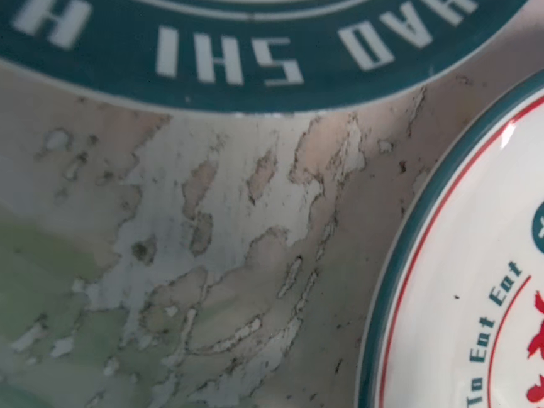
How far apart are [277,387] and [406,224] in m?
0.058

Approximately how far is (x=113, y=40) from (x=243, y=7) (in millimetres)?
24

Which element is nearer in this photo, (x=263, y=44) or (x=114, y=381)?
(x=263, y=44)

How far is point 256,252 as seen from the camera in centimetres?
12.1

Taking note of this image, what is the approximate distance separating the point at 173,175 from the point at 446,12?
0.074 meters

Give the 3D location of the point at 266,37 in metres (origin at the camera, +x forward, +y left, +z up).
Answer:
(0.088, 0.000, 0.028)

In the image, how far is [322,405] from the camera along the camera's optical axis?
0.398ft

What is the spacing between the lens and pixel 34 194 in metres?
0.114

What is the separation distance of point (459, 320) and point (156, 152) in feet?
0.323

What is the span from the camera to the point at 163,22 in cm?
8.5

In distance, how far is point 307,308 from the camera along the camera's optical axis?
123 millimetres

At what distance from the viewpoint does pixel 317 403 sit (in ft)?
0.398

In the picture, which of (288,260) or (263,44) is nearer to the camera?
(263,44)

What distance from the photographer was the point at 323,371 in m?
0.122

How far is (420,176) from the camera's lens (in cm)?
13.0

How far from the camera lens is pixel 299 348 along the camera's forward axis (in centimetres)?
12.1

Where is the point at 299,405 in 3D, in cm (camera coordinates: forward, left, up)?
(12.0, -0.8, -5.7)

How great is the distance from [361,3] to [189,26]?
3.5cm

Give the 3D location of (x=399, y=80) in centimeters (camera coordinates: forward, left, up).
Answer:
(8.4, -2.5, 2.2)

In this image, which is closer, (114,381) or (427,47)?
(427,47)

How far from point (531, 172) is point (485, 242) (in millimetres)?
25
